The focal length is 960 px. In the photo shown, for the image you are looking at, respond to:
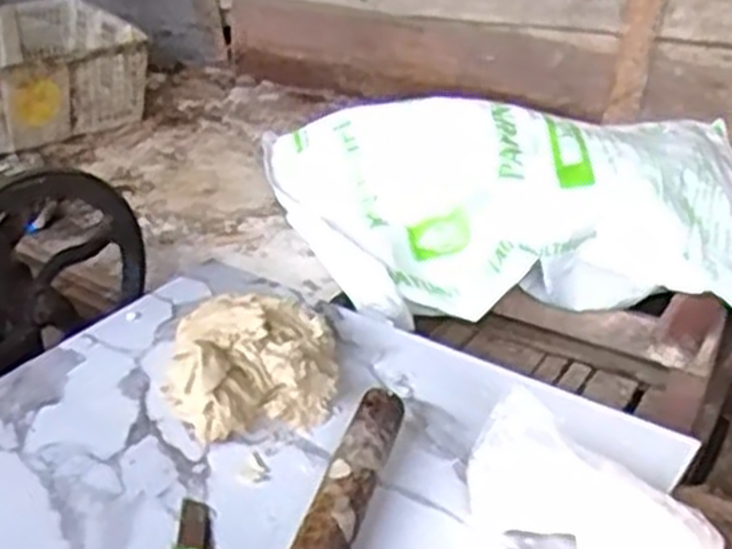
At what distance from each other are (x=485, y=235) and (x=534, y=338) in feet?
0.899

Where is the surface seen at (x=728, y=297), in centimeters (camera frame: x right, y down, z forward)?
(45.6, 2.8, 124.3)

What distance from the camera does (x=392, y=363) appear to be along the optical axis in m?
0.823

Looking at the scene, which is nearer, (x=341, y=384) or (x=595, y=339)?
(x=341, y=384)

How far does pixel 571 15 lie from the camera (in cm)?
175.6

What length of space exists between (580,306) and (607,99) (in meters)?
0.585

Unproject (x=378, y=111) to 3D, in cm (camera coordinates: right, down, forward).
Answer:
(1.8, -24.0, 142.0)

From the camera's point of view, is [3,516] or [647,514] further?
[3,516]

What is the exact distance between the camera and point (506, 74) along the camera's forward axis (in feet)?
6.038

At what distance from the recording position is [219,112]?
1.903 meters

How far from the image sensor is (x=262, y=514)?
65.7cm

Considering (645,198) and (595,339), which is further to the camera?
(595,339)

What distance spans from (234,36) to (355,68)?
288 mm

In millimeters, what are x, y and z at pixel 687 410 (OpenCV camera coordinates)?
(436, 185, 1341)

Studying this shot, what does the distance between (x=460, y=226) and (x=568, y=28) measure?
649 millimetres

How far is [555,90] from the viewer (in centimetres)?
182.1

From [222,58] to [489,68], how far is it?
66.2 centimetres

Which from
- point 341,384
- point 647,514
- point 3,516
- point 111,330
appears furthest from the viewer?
point 111,330

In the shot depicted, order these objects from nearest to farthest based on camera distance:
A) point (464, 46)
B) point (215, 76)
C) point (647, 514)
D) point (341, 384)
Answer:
point (647, 514), point (341, 384), point (464, 46), point (215, 76)

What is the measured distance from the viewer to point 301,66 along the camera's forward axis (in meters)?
2.045

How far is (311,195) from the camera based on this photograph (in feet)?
4.656

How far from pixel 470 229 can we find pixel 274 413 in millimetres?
614

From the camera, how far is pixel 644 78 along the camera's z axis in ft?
5.654
